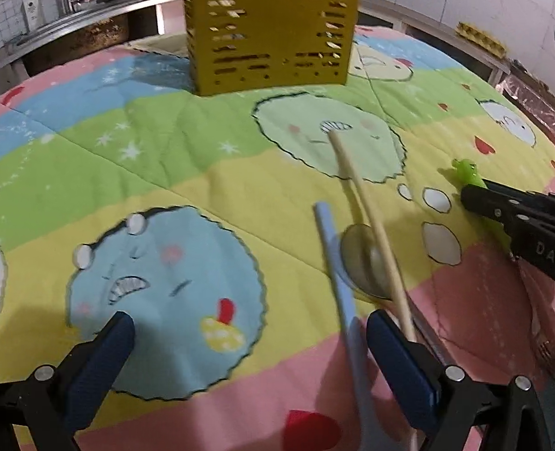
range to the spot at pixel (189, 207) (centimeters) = 15
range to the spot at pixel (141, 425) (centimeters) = 8
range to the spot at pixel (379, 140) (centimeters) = 20
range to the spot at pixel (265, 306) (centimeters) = 12
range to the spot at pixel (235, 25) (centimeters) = 18
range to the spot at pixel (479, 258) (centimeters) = 15
